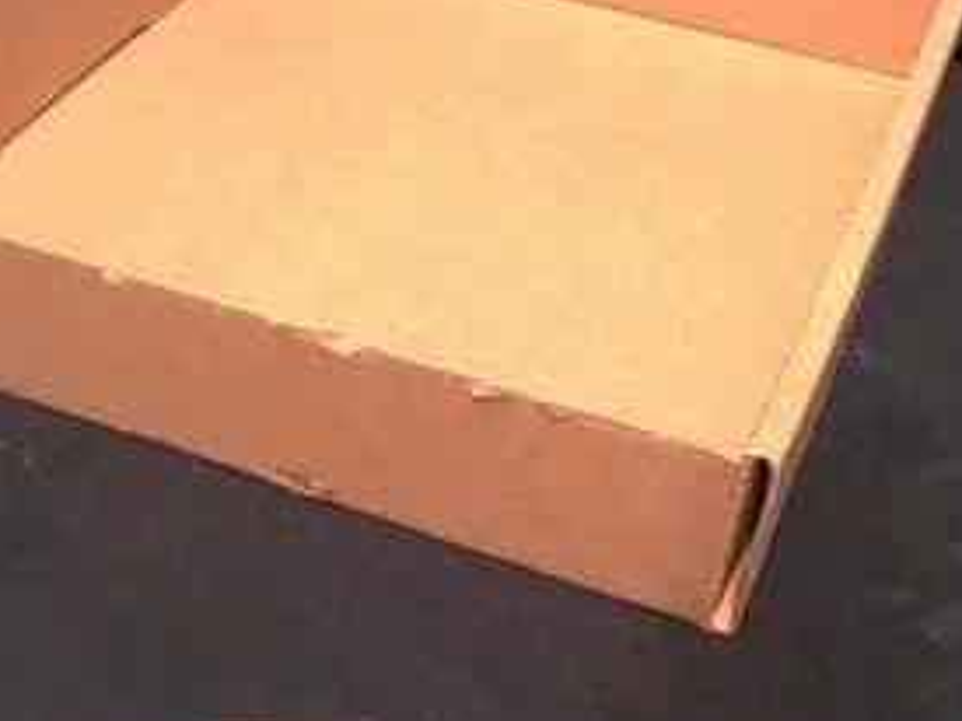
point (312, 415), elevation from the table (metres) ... 0.021
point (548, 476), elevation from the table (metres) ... 0.024
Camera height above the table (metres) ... 0.177
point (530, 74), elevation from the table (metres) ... 0.000
